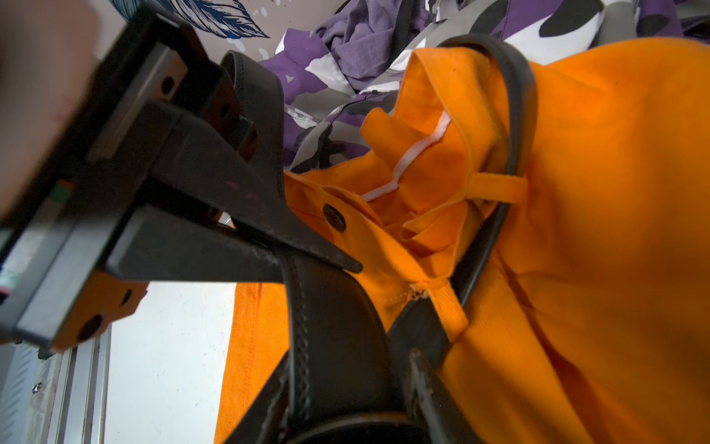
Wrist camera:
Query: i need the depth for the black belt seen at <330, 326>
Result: 7.8 cm from the camera.
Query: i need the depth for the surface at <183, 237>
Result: 7.5 cm from the camera.
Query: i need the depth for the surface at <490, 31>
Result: 24.7 cm from the camera.
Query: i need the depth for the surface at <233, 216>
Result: 8.2 cm from the camera.
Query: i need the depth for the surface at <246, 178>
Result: 8.3 cm from the camera.
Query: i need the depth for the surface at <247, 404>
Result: 20.4 cm from the camera.
